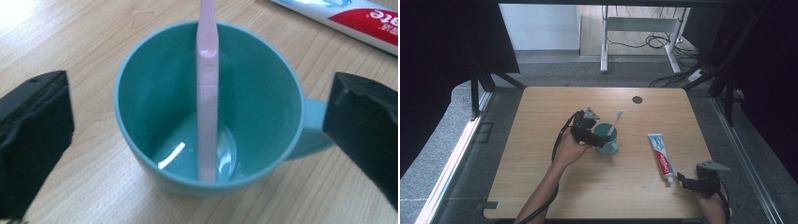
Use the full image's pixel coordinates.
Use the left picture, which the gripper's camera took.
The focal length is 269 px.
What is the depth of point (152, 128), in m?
0.200
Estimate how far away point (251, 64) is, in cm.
15.7
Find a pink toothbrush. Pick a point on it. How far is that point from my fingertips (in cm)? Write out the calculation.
Where the fingertips would meet: pixel (205, 90), depth ≈ 11.2 cm
Pink toothbrush: pixel (205, 61), depth ≈ 14.4 cm
Forward = object depth − fingertip depth = 14.4 − 11.2 = 3.2 cm
Right of the fingertips ≈ 0.3 cm
Down from the fingertips ≈ -1.5 cm
Distance = √(forward² + right² + down²) = √(3.2² + 0.3² + (-1.5)²) = 3.5 cm
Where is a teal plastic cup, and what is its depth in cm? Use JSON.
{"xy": [257, 105], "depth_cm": 16.9}
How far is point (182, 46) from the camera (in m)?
0.158
